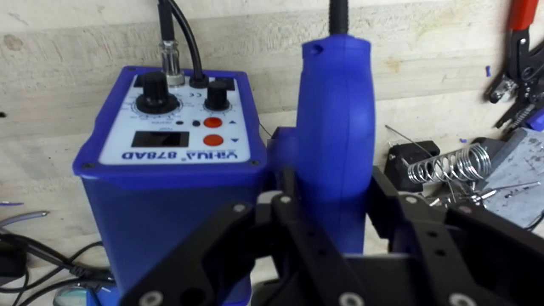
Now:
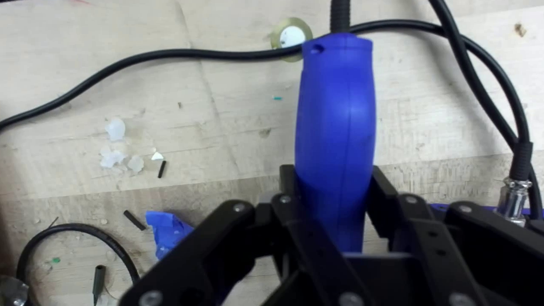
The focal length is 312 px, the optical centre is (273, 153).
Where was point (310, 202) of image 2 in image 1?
moved
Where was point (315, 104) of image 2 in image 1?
moved
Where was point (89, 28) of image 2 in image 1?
out of view
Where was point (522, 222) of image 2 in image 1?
[173, 77]
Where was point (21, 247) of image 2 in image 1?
out of view
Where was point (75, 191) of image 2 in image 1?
out of view
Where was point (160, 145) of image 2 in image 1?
out of view
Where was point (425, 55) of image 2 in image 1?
out of view
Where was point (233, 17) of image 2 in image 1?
out of view
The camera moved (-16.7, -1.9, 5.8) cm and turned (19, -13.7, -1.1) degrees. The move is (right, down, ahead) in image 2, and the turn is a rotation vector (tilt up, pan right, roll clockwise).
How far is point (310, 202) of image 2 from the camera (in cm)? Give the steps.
Same point in image 1: it moved, so can't triangulate
Depth by eye ≈ 14.5 cm
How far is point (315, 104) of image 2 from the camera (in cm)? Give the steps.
Same point in image 1: it moved, so can't triangulate
Depth by eye ≈ 13.7 cm
